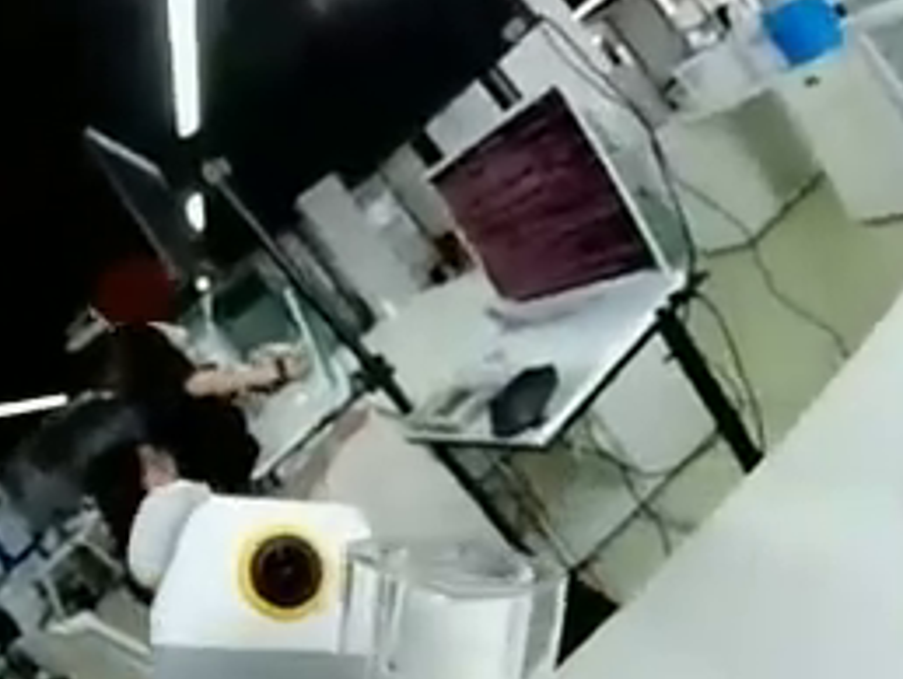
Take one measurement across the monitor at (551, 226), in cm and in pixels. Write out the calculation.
True size ≈ 21.2 cm
Opposite edges: (494, 130), (587, 286)
Size in the image = √((587 - 494)² + (286 - 130)²) = 182 px
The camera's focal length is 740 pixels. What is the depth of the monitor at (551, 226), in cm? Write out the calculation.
Depth = focal length · true size / size in the image = 740 · 21.2 / 182 = 86.2 cm
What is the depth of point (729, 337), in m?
2.748
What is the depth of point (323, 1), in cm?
72.5
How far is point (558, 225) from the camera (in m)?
0.820
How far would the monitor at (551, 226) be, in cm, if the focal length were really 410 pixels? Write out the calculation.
Depth = focal length · true size / size in the image = 410 · 21.2 / 182 = 47.8 cm
